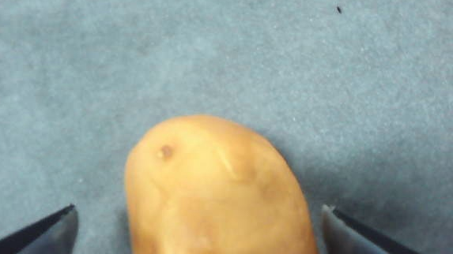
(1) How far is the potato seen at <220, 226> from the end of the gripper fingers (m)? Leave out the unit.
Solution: 0.025
